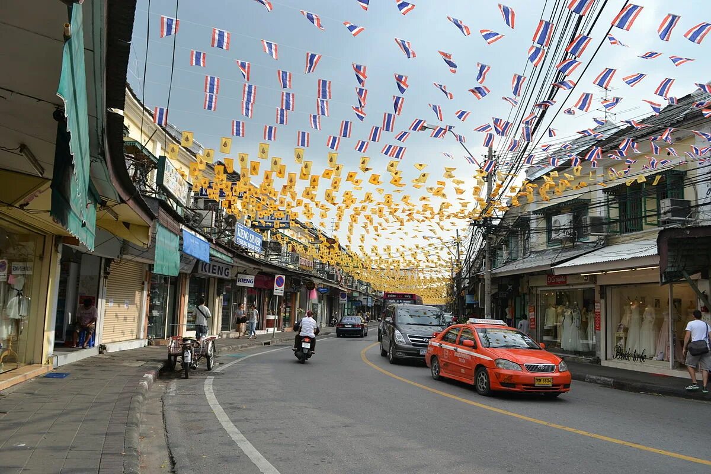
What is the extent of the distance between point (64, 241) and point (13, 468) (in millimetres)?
8842

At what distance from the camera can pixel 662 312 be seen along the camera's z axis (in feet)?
59.1

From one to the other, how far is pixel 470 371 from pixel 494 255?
25.7 metres

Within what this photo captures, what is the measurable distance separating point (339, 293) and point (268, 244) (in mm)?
22061

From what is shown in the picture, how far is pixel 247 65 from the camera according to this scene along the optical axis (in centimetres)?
1116

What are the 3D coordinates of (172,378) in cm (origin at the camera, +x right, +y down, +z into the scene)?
(-434, 336, 1333)

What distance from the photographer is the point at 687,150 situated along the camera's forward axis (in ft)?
57.4

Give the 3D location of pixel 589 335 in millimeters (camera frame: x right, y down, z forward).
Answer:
(9118, 3848, 21891)

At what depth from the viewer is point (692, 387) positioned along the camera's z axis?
12820 mm

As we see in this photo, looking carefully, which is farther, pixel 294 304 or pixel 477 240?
pixel 294 304

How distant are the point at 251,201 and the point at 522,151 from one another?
10470 mm

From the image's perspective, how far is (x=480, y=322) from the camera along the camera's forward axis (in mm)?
13742

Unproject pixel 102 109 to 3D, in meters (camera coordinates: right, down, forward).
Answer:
(-3.04, -1.53, 6.73)

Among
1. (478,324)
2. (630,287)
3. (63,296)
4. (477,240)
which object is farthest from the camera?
(477,240)

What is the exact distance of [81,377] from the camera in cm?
1162

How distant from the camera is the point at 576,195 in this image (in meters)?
23.1

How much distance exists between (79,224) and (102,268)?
10.7 metres

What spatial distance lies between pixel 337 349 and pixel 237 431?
57.7ft

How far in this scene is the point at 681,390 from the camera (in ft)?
43.7

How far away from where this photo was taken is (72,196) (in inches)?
251

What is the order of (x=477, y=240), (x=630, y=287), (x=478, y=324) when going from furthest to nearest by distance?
1. (x=477, y=240)
2. (x=630, y=287)
3. (x=478, y=324)

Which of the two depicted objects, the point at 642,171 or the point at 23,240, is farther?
the point at 642,171

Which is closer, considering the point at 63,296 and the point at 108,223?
the point at 108,223
